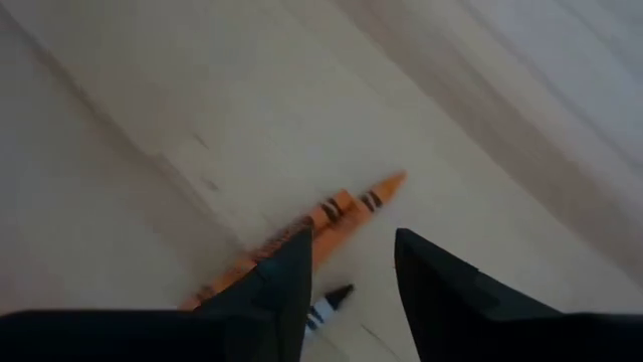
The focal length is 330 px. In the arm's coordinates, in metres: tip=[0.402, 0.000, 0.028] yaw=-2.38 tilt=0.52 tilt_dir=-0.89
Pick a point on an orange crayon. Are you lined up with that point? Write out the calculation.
Orange crayon: pixel (334, 236)
Going straight down, the gripper lands at: (345, 237)
Gap right in the picture ≈ -0.006 m
Gap up in the picture ≈ 0.000 m
Picture right, in the arm's axes = (cos(yaw), sin(yaw)) = (cos(-2.38), sin(-2.38)) = (-0.724, -0.690)
Picture up, in the arm's axes = (-sin(yaw), cos(yaw)) = (0.690, -0.724)
Move = gap right * picture right + gap up * picture up = -0.006 * (-0.724, -0.690) + 0.000 * (0.690, -0.724) = (0.004, 0.004) m
Goal = tip + move = (0.402, 0.000) + (0.004, 0.004) = (0.406, 0.004) m
Length of the move = sqrt(0.004^2 + 0.004^2) = 0.006 m
Lined up (within 0.02 m)? 0.006 < 0.02, so yes
